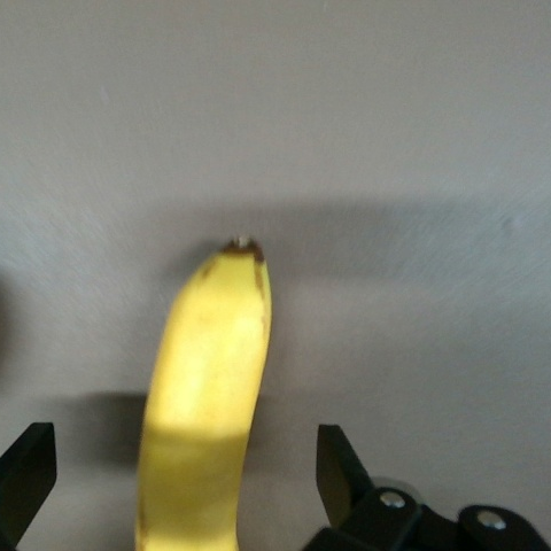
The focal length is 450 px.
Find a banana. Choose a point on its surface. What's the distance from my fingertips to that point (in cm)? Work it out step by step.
Where the fingertips would meet: at (185, 448), depth ≈ 16.4 cm
Banana: at (211, 358), depth ≈ 13.9 cm
Ahead = object depth − fingertip depth = 13.9 − 16.4 = -2.5 cm
Right of the fingertips ≈ 1.0 cm
Down from the fingertips ≈ -3.8 cm
Distance = √(ahead² + right² + down²) = √((-2.5)² + 1.0² + (-3.8)²) = 4.7 cm
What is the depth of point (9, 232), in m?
0.17
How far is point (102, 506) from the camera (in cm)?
17.8
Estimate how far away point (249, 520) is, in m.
0.18
